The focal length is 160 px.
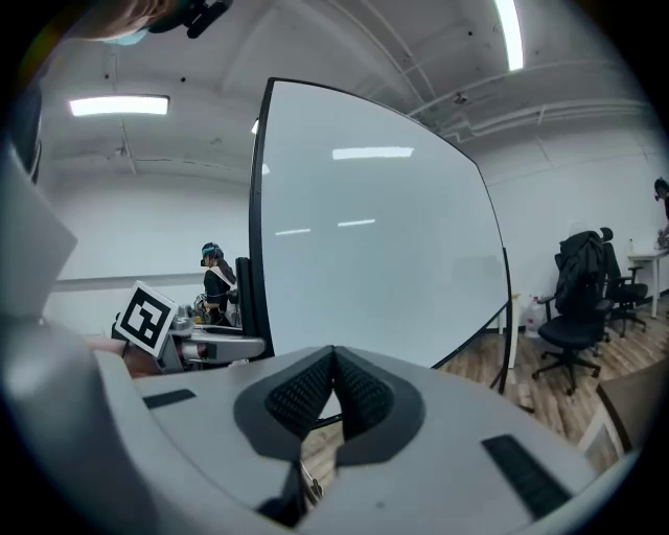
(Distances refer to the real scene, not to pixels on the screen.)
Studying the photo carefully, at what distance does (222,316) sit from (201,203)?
2.15m

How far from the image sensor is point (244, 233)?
8.416 feet

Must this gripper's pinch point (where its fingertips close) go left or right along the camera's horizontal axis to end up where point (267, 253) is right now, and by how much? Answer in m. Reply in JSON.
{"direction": "left", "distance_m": 0.101}

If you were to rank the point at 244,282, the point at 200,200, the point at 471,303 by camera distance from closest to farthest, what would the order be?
the point at 244,282 → the point at 471,303 → the point at 200,200

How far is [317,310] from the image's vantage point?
0.825ft

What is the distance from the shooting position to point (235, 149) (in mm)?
1958

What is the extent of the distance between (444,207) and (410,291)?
12.87 inches

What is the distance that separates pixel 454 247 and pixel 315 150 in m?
0.47

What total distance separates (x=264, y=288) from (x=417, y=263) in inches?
12.94

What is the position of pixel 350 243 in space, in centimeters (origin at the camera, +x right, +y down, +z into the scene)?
(2.5, -4.5, 28.7)

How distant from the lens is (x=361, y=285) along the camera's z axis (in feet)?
0.94

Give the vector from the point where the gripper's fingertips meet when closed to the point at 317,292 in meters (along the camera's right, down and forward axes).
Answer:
(-0.025, -0.014, 0.148)

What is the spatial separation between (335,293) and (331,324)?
5.4 cm

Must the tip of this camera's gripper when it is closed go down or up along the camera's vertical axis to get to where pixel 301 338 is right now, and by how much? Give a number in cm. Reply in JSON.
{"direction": "down", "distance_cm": 5.9}

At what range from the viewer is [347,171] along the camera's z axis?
303 mm

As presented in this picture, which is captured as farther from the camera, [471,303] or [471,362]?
[471,362]

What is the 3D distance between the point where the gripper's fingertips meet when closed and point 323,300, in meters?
0.15

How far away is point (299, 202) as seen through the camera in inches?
10.15

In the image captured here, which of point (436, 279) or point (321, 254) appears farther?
point (436, 279)

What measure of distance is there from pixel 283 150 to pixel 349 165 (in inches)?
5.54

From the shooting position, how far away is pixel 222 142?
172.7cm

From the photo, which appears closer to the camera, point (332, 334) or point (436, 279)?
point (332, 334)

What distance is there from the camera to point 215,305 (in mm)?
1174

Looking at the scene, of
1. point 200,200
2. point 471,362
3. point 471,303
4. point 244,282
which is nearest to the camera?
point 244,282

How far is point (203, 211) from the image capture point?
207.4cm

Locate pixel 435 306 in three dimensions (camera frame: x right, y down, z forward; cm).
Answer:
(25.5, 9.9, 36.4)

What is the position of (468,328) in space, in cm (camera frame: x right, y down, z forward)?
(44.8, 20.5, 42.3)
